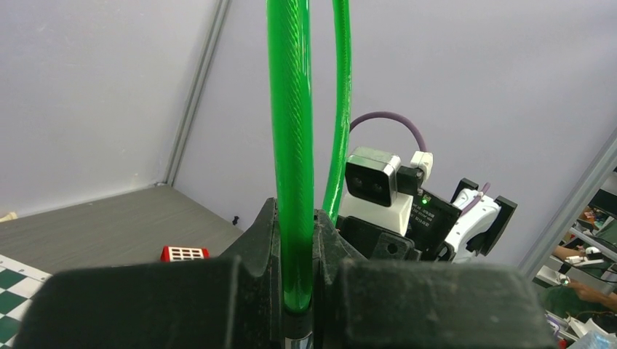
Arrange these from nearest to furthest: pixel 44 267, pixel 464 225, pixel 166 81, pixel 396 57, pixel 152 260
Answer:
pixel 464 225 → pixel 44 267 → pixel 152 260 → pixel 396 57 → pixel 166 81

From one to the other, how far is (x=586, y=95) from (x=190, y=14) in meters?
0.96

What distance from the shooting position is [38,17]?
0.54m

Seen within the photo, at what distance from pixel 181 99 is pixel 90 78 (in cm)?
29.0

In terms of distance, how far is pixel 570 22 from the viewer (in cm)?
65.8

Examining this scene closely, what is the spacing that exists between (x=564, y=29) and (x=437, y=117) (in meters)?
0.30

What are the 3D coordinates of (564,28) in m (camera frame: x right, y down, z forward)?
(0.544, -0.312, 0.662)

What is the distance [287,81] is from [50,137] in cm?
77.7

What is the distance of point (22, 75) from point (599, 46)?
1.12m

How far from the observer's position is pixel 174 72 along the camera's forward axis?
0.87m

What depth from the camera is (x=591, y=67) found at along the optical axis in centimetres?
65.7

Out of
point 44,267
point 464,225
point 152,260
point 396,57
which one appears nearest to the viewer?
point 464,225

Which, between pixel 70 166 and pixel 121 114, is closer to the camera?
pixel 70 166

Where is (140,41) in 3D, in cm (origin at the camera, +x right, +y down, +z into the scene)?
(-39.7, -31.5, 73.5)

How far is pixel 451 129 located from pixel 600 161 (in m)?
0.30

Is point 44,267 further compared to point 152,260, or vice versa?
point 152,260

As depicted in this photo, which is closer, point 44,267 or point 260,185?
point 44,267

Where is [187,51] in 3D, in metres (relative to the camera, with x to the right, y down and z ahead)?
(-0.340, -0.349, 0.878)

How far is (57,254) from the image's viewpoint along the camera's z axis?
59.3 cm

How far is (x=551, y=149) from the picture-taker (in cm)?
70.0

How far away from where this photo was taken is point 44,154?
65.2 centimetres

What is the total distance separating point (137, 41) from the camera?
730 mm

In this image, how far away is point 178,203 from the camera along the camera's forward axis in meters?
0.93
